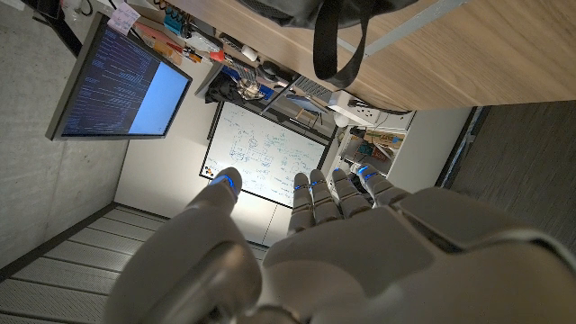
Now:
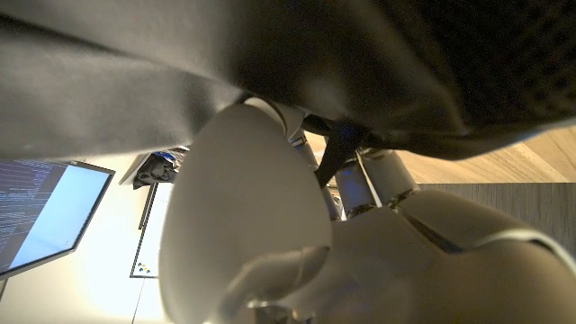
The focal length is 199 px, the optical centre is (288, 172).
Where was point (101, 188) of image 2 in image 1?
[182, 91]
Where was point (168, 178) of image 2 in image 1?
[232, 98]
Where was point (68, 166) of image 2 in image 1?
[161, 63]
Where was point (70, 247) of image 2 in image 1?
[162, 133]
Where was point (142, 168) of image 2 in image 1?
[212, 84]
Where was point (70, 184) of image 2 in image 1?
[162, 80]
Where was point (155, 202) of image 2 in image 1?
[220, 119]
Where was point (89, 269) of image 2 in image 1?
[172, 162]
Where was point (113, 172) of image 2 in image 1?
[191, 79]
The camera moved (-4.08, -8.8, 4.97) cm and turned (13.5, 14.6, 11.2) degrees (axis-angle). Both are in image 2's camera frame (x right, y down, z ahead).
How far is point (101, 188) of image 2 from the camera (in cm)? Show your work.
Same point in image 1: (182, 91)
Lens distortion: small, but non-square pixels can throw off triangulation
Estimated depth ~ 92.5 cm
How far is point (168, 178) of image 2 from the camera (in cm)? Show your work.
Same point in image 1: (232, 98)
Lens distortion: small, but non-square pixels can throw off triangulation
Estimated depth ~ 160.6 cm
